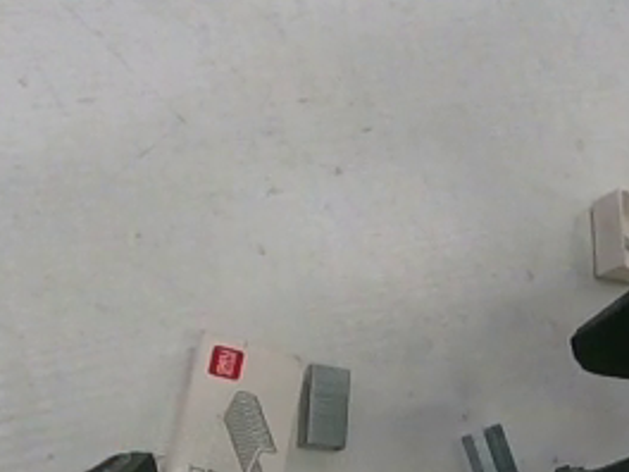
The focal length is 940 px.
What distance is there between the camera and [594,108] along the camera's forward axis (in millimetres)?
364

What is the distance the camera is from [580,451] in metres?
0.31

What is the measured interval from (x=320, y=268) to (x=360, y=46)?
0.08 metres

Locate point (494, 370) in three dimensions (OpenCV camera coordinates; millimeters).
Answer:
(60, 44, 304)

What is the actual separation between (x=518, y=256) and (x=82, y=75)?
0.500 feet

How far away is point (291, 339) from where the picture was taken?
279 millimetres

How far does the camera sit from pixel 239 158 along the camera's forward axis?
0.29m

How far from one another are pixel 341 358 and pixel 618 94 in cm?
16.9

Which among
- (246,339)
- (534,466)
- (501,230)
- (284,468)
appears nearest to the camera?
(284,468)

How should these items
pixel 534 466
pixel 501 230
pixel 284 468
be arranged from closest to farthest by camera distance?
pixel 284 468, pixel 534 466, pixel 501 230

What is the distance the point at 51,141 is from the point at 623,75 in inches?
8.87

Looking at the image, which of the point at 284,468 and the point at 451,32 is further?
the point at 451,32

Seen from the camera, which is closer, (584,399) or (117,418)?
(117,418)

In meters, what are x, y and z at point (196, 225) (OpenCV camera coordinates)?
(-0.034, -0.003, 0.279)

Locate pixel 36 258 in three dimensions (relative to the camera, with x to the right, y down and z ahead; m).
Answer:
(-0.074, 0.007, 0.257)

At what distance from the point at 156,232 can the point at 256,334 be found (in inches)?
1.60

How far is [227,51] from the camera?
30.4 centimetres

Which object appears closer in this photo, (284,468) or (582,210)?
(284,468)

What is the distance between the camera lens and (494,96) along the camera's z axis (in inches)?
13.53

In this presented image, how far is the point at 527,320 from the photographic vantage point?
1.039 feet

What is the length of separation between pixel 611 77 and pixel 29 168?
0.742ft

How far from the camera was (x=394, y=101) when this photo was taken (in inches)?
12.76

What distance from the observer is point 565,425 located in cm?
30.9
